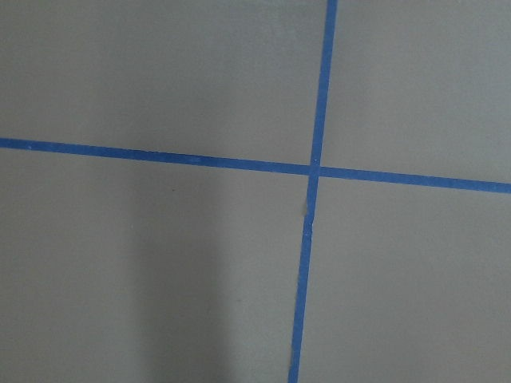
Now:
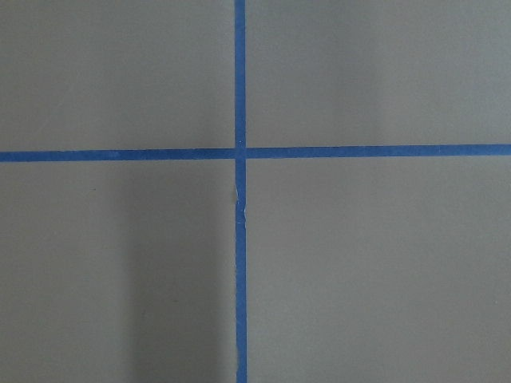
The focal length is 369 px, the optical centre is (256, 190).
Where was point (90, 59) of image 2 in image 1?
[181, 66]
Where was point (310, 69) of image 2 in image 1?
[388, 100]
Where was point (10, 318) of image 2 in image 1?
[80, 303]
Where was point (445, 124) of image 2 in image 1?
[502, 163]
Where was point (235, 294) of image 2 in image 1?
[295, 299]
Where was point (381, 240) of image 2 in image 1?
[433, 263]
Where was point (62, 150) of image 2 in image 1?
[146, 150]
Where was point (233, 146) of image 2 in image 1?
[308, 163]
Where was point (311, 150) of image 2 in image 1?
[380, 174]
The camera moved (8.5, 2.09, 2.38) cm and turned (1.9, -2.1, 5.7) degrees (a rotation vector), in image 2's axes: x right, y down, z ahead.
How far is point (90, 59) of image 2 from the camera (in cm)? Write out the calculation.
Same point in image 1: (181, 66)
Lens distortion: small
Without the rotation = (181, 66) rotated by (-1.9, 2.1, -5.7) degrees = (185, 88)
Disparity in x = 185 - 90 = 95 px
Pixels from centre = 185 - 256 = -71 px
Depth = (focal length * move right - pixels from centre * move ahead) / disparity = (369 * 8.5 - (-71) * 2.38) / 95 = (3136.5 - (-168.98)) / 95 = 3305.48 / 95 = 34.8 cm
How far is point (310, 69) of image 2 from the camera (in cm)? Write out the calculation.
Same point in image 1: (388, 100)
Lens distortion: small
Without the rotation = (388, 100) rotated by (-1.9, 2.1, -5.7) degrees = (393, 98)
Disparity in x = 393 - 310 = 83 px
Pixels from centre = 393 - 256 = 137 px
Depth = (focal length * move right - pixels from centre * move ahead) / disparity = (369 * 8.5 - 137 * 2.38) / 83 = (3136.5 - 326.06) / 83 = 2810.44 / 83 = 33.9 cm
